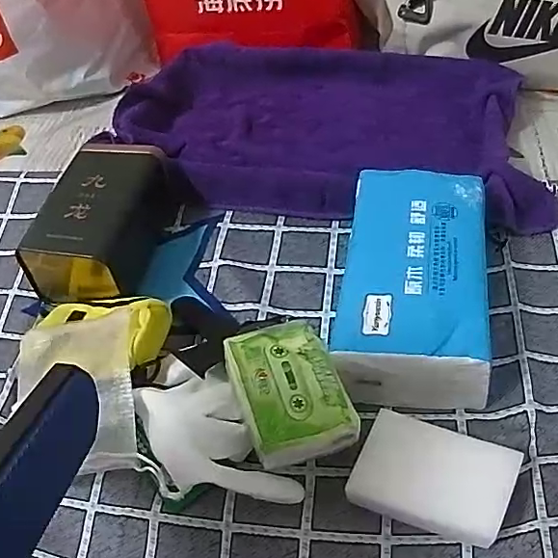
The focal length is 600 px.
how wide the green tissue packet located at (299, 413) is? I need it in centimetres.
I'd estimate 5.2 cm.
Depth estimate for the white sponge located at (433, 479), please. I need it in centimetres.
It's roughly 27.1 cm from the lens.
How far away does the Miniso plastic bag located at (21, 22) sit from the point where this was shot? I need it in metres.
I'd say 0.515 m.
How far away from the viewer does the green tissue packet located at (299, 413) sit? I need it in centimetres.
Looks like 28.2 cm.
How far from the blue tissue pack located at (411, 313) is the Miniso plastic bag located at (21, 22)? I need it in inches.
Around 18.8 in.
